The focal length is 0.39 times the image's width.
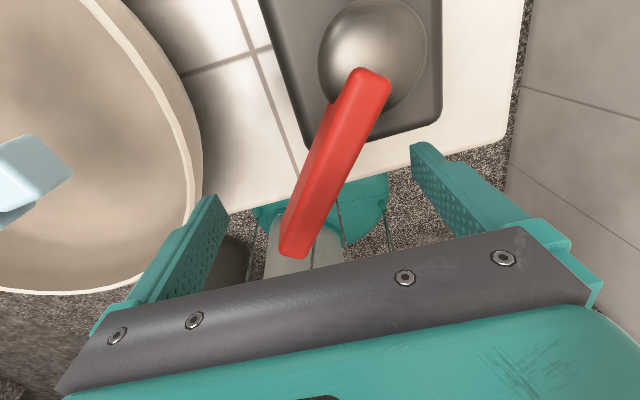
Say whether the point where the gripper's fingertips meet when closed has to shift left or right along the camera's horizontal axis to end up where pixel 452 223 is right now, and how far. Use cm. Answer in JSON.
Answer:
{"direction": "right", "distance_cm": 5.7}

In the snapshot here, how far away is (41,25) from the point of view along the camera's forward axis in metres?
0.190

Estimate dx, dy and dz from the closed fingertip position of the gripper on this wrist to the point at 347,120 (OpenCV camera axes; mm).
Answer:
(16, -28, -31)

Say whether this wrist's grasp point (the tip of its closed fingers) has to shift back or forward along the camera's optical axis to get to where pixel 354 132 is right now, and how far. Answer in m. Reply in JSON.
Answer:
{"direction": "back", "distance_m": 0.028}

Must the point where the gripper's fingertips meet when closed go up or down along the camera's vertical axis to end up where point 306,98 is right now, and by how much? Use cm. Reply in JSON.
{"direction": "up", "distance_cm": 4.8}

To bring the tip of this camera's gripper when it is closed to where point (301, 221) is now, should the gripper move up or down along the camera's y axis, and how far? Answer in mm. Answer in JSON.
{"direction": "down", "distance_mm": 21}

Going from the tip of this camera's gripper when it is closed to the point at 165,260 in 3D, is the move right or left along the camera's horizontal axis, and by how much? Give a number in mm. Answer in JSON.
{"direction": "left", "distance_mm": 60}

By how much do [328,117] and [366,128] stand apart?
2.2 centimetres

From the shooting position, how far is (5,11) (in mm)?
184

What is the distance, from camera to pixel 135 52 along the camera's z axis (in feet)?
0.495

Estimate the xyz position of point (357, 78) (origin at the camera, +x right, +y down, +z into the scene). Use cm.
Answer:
(1.6, -5.2, 11.3)

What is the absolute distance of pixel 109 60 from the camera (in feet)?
0.673

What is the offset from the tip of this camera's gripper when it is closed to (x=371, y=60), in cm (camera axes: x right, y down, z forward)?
(2.6, -5.2, -3.8)

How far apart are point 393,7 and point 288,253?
137 mm

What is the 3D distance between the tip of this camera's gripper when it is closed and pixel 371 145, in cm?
13.8

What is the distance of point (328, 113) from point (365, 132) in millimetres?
25

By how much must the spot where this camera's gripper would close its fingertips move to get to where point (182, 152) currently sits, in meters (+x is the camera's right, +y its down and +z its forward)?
(-0.093, -0.024, 0.033)

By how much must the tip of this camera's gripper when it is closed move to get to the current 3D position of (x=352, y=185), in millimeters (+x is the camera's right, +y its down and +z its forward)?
(119, -42, 779)

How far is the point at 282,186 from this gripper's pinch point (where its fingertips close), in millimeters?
142

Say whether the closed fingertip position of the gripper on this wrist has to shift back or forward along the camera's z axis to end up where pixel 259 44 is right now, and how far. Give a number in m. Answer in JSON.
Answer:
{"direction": "forward", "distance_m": 0.061}
